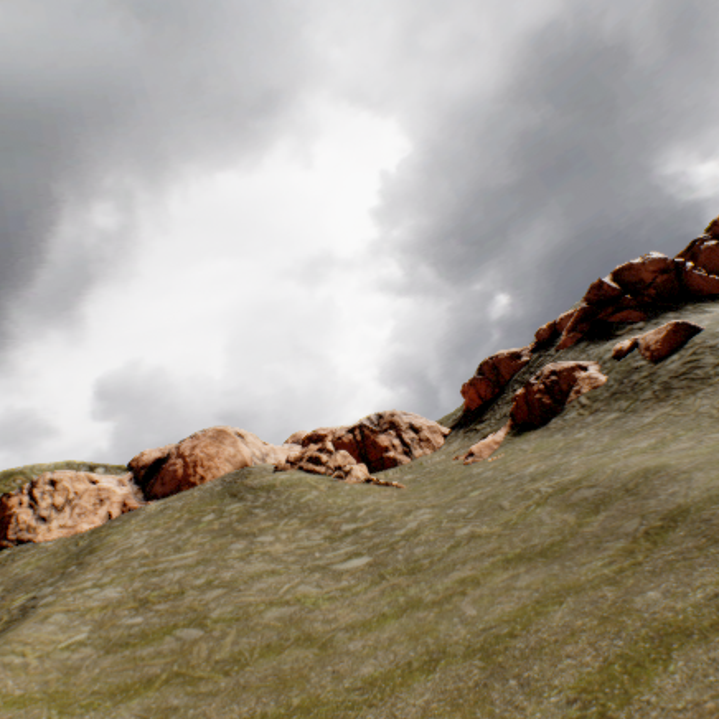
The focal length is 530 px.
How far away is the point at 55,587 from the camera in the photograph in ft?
80.3

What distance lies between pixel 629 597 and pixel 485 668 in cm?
296

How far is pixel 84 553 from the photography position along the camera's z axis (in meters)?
30.8

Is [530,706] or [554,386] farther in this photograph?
[554,386]

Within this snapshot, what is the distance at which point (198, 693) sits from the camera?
494 inches

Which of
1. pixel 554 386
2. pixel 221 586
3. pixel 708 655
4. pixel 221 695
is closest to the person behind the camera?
pixel 708 655

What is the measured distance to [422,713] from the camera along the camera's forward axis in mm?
9590

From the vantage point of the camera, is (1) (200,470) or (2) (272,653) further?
(1) (200,470)

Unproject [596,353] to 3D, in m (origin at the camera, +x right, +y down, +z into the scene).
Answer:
(15.12, -0.48, 34.49)

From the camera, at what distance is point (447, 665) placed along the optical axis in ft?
35.5

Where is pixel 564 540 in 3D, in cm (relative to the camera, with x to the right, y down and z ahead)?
(536, 469, 1454)

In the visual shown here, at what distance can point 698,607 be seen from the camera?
901 cm

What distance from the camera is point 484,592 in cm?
1348

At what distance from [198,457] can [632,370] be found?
3391cm

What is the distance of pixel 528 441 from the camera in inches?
1185

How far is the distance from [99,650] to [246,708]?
7086 mm

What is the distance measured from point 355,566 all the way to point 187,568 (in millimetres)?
7935

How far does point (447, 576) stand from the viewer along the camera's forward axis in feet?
50.8

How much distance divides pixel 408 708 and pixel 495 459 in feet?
71.2

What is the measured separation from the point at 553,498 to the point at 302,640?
9124 mm

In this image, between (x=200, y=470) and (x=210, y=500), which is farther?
(x=200, y=470)

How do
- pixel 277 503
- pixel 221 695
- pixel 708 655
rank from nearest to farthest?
pixel 708 655 → pixel 221 695 → pixel 277 503

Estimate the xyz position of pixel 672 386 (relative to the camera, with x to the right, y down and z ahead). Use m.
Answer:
(14.28, 1.16, 24.91)
